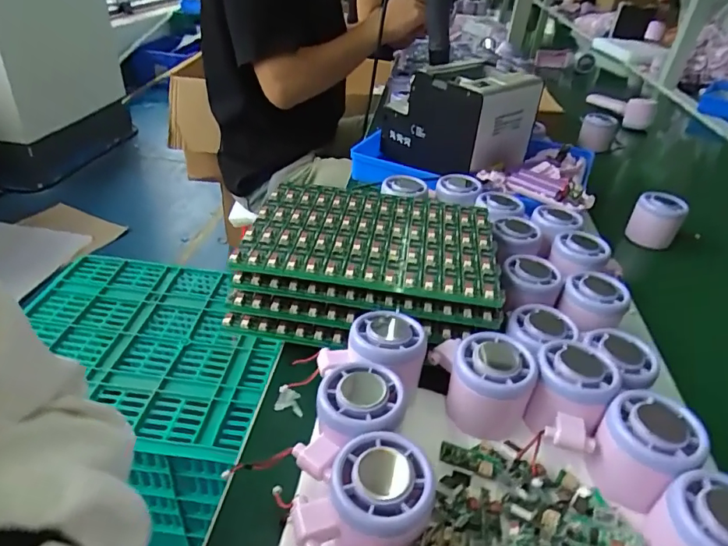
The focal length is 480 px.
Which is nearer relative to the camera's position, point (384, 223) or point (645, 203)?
point (384, 223)

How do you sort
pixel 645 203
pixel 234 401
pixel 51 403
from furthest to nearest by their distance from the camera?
pixel 234 401 → pixel 645 203 → pixel 51 403

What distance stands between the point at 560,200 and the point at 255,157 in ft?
2.115

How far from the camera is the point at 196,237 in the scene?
5.878ft

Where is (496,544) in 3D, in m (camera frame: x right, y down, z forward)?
(0.075, 0.154, 0.275)

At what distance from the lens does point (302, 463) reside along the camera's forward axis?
29.2 cm

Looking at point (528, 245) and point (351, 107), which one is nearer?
point (528, 245)

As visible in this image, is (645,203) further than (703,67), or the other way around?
(703,67)

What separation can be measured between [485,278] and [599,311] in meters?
0.107

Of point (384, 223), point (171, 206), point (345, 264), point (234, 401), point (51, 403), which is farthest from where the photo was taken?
point (171, 206)

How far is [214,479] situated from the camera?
74.6cm

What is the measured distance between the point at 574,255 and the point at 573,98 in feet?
3.215

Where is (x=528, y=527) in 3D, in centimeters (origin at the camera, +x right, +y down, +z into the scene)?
(9.7, 15.0, 28.5)

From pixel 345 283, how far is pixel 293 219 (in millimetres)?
96

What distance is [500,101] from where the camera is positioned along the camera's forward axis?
596 mm

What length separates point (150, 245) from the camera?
73.29 inches

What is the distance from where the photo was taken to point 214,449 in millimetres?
712

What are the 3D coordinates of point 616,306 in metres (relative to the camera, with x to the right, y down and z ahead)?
(0.218, 0.029, 0.419)

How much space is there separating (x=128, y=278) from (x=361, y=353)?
32.87 inches

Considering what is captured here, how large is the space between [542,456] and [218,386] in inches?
23.70

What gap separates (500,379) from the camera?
12.54 inches

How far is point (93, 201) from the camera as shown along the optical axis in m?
2.017

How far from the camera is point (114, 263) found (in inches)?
40.78
